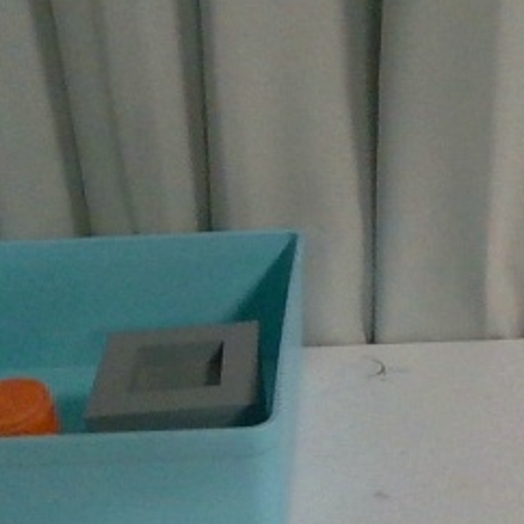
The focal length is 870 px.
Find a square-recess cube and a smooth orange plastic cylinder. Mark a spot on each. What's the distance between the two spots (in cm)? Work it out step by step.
Square-recess cube: pixel (180, 377), depth ≈ 48.2 cm
Smooth orange plastic cylinder: pixel (11, 408), depth ≈ 45.7 cm
Gap across the image ≈ 8.6 cm
Depth gap = 48.2 − 45.7 = 2.5 cm
Straight-line distance = √(gap across the image² + depth gap²) = √(8.6² + 2.5²) = 9.0 cm
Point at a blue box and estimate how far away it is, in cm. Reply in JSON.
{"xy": [74, 507], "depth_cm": 42.1}
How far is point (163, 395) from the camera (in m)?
0.455
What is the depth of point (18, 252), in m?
0.595
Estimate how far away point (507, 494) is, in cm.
50.9
